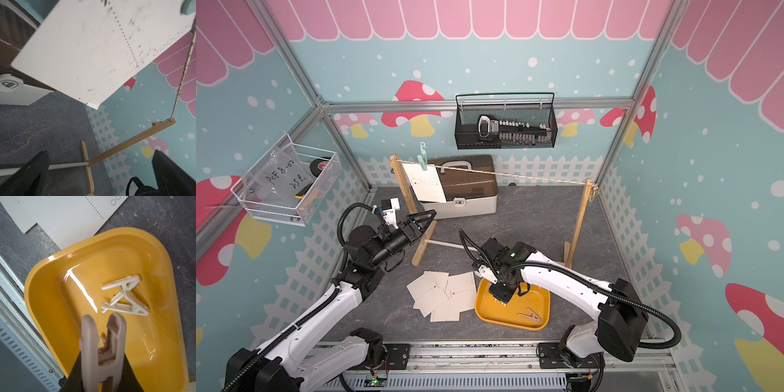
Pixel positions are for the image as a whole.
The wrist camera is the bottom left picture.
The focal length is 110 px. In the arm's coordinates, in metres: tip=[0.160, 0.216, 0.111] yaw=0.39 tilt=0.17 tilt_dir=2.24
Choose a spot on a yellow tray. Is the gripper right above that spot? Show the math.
Yellow tray: pixel (39, 291)
Going straight down, the gripper lands at: (102, 304)
Gap right in the picture ≈ -0.081 m
Gap up in the picture ≈ 0.035 m
Picture right, in the arm's axes = (cos(yaw), sin(yaw)) = (cos(0.39), sin(0.39)) = (0.925, 0.380)
Picture up, in the arm's axes = (-sin(yaw), cos(yaw)) = (-0.380, 0.925)
Move = gap right · picture right + gap up · picture up = -0.081 · (0.925, 0.380) + 0.035 · (-0.380, 0.925) = (-0.088, 0.002) m
Target = tip + move = (0.160, 0.216) + (-0.088, 0.002) = (0.072, 0.218) m
Length of the move = √((-0.088)² + 0.002²) = 0.088 m
Lined up (within 0.02 m)? 0.088 ≥ 0.02, so no
